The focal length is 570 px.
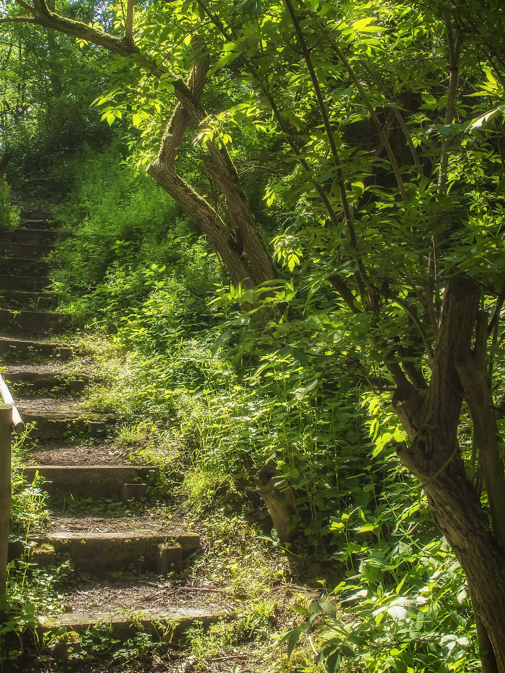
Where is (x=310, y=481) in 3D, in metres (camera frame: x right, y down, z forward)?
(0.41, 1.04, 4.18)

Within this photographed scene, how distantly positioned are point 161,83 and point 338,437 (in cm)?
289

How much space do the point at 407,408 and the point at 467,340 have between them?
0.30 metres

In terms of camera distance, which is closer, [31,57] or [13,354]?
[13,354]

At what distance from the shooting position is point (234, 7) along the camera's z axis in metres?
1.85

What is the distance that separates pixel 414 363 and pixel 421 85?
3.39ft

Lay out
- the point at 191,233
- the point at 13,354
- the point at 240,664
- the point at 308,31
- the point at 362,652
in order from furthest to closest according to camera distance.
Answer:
the point at 191,233, the point at 13,354, the point at 240,664, the point at 362,652, the point at 308,31

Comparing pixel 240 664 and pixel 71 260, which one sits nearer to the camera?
pixel 240 664

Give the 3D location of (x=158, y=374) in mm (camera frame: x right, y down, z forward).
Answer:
(-984, 397, 5954)

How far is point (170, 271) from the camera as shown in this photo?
828 cm

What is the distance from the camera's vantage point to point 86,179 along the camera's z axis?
12.4 metres

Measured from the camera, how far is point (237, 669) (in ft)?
10.4

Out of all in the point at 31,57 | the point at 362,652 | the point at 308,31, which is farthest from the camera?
the point at 31,57

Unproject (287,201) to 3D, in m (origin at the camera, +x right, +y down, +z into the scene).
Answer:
(0.11, -0.41, 1.72)

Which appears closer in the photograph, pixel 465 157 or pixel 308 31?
pixel 308 31

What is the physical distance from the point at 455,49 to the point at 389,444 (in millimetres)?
2056

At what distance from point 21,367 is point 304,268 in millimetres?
4864

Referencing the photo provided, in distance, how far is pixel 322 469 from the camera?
429 cm

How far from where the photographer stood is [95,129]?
14.3 meters

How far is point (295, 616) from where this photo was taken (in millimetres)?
3478

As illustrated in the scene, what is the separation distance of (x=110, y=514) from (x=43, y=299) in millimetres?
4524

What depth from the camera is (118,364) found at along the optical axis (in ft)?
21.0

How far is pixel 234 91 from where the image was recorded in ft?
24.3
